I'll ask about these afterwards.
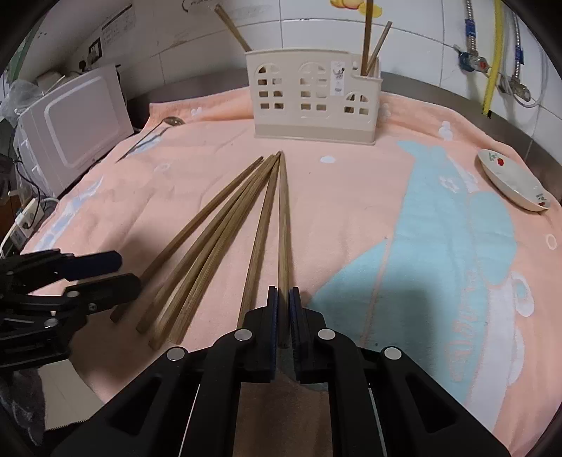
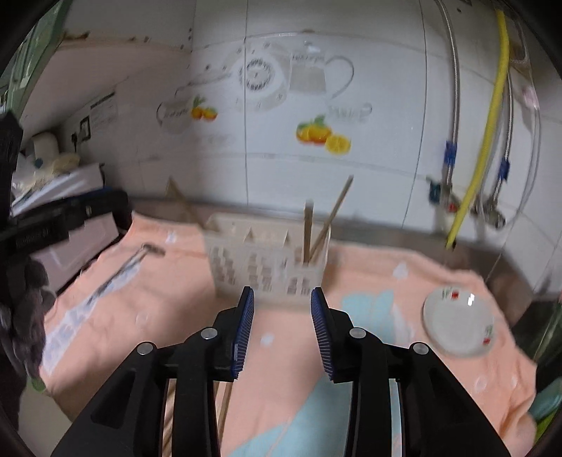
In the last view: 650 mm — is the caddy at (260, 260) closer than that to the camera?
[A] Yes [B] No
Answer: [A] Yes
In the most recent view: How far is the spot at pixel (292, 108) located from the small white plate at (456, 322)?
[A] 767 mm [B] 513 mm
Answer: [B] 513 mm
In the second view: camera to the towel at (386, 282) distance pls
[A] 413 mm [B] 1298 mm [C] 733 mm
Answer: [A] 413 mm
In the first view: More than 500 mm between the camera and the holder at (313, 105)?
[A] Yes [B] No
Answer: [B] No
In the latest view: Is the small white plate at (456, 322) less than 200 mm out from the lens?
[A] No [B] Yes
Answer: [A] No
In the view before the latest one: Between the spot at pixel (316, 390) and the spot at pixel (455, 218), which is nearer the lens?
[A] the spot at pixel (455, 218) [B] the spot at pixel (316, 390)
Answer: [B] the spot at pixel (316, 390)
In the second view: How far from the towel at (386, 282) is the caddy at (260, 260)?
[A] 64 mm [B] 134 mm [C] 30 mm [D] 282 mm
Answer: [D] 282 mm
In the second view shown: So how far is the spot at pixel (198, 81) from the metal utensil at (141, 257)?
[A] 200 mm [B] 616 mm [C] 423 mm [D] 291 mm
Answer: [C] 423 mm
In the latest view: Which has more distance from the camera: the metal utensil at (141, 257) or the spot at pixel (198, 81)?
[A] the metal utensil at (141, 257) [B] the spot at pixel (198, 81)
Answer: [A] the metal utensil at (141, 257)
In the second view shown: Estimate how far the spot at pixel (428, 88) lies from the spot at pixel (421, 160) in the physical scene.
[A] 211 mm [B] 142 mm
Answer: [B] 142 mm
